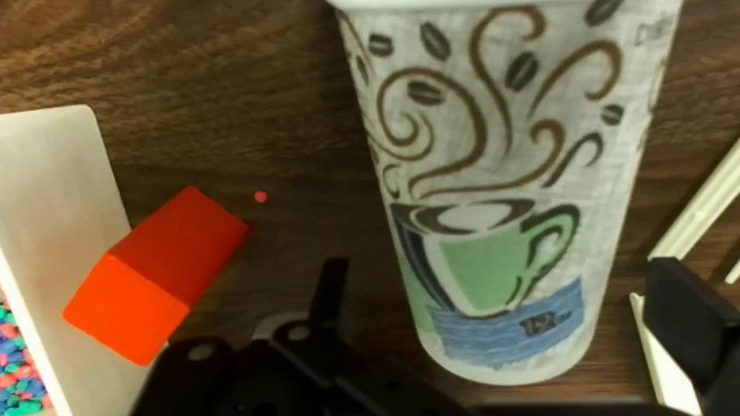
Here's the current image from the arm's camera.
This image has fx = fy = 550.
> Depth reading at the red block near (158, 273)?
165 mm
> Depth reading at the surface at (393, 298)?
220 mm
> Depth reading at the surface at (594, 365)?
221 mm
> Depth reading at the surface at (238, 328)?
235 mm
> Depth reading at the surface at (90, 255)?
197 mm
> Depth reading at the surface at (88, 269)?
195 mm
